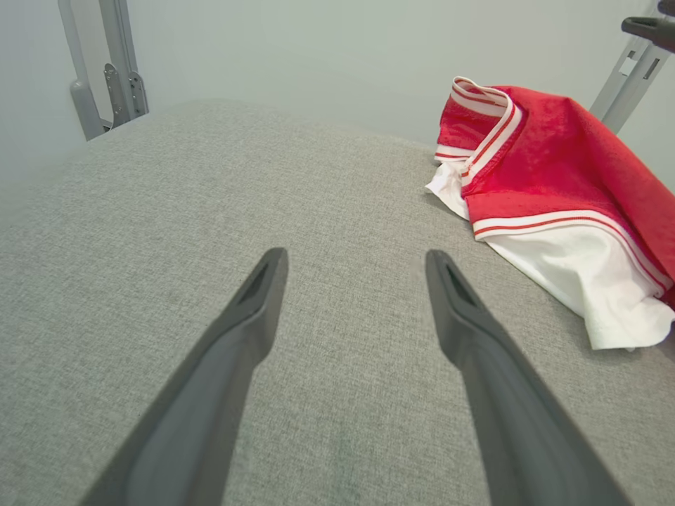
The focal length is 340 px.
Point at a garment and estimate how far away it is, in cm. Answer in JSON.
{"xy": [562, 201], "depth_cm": 25.7}
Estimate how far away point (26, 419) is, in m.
0.148
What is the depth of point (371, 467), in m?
0.154
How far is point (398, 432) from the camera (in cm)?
16.5
